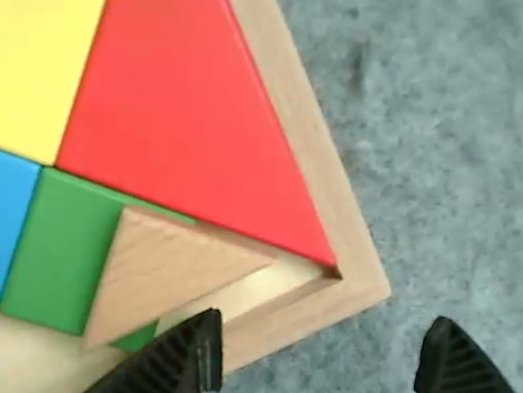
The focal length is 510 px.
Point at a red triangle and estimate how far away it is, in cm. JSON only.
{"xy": [173, 126], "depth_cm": 11.1}
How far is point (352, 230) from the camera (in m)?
0.122
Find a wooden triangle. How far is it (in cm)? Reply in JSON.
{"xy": [164, 262], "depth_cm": 11.4}
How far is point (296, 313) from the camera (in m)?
0.124
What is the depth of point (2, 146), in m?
0.107
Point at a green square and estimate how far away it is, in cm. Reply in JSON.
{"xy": [69, 231], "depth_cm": 11.3}
